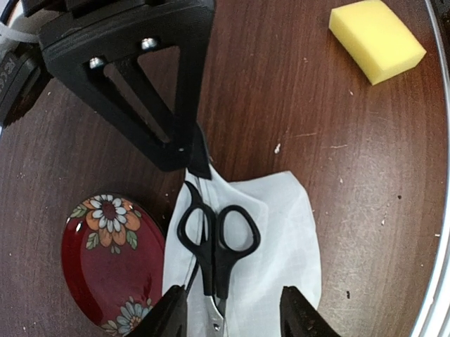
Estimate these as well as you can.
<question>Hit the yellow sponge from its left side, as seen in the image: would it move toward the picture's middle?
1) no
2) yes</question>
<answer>1</answer>
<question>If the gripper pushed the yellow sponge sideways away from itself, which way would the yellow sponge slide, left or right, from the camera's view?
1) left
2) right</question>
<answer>2</answer>
